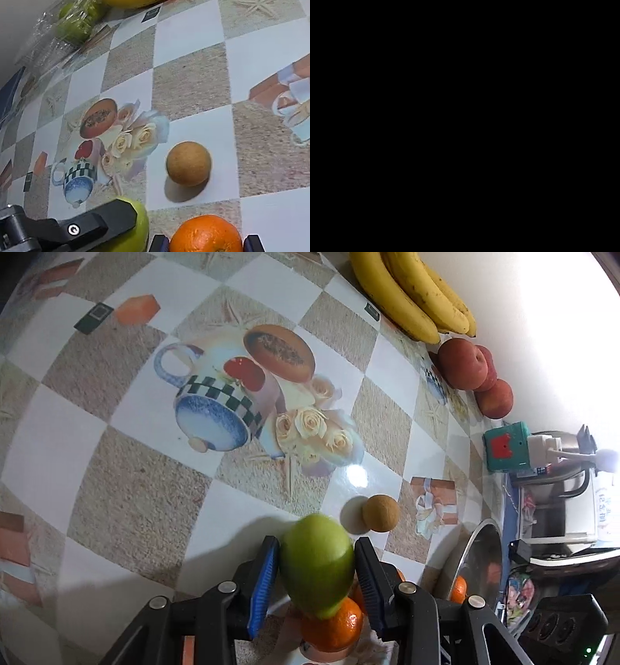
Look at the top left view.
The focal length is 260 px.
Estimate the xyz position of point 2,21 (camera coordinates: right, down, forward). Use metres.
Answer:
(-0.350, -0.249, 0.491)

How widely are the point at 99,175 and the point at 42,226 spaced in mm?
124

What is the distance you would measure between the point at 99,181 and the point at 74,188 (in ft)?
0.11

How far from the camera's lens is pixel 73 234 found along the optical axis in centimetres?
10.7

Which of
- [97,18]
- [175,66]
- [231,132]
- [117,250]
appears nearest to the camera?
[117,250]

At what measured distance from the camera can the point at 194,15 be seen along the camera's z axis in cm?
23.4

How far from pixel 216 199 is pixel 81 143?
6.21 inches

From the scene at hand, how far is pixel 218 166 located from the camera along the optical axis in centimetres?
15.1

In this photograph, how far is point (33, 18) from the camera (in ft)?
1.61

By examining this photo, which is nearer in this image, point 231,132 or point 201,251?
point 201,251

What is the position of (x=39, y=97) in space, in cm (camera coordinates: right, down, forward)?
(-18.1, -5.0, 38.2)

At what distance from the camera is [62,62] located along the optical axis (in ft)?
1.29

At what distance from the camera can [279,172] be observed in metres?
0.13

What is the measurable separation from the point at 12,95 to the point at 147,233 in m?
0.52

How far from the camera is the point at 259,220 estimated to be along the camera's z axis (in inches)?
4.81

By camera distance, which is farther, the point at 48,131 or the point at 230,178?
the point at 48,131

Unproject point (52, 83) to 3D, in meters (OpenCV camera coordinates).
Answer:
(-0.153, -0.067, 0.370)

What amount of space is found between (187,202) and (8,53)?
0.62m

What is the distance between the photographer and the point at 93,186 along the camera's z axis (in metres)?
0.22

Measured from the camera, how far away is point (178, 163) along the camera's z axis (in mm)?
144

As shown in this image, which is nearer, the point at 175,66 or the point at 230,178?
the point at 230,178

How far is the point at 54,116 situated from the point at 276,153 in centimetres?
27.2

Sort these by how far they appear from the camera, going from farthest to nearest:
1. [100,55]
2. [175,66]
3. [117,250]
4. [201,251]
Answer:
[100,55] > [175,66] > [117,250] > [201,251]
